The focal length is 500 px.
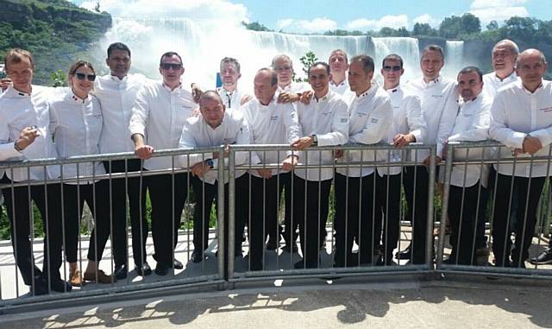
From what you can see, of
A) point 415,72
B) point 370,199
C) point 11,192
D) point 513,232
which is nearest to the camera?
point 11,192

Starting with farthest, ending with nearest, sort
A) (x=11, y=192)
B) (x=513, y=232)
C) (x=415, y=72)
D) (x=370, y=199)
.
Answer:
(x=415, y=72)
(x=513, y=232)
(x=370, y=199)
(x=11, y=192)

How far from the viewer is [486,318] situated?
3.89 meters

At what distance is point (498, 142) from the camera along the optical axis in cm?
425

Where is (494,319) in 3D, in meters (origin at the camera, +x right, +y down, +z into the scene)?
(1.70, 1.20, 3.88)

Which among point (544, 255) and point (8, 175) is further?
point (544, 255)

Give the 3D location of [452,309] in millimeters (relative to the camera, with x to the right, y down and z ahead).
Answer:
(1426, 1171, 4035)

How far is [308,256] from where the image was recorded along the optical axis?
4746 mm

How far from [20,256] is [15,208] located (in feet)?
1.41

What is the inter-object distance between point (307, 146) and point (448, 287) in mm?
1791

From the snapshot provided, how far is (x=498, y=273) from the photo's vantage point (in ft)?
14.5

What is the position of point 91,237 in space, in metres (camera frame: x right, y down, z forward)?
(-1.73, 0.69, 4.68)

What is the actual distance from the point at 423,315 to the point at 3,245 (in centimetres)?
447

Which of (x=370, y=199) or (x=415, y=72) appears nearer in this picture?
(x=370, y=199)

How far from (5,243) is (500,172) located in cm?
520

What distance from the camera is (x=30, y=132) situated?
12.5 feet

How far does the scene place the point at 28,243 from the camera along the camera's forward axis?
13.6ft

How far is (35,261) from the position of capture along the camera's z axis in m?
4.94

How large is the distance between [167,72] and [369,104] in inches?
73.1

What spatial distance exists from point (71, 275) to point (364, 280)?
2657mm

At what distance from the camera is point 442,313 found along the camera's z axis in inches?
157

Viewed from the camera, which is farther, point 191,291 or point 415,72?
point 415,72

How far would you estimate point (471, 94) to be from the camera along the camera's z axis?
15.1ft
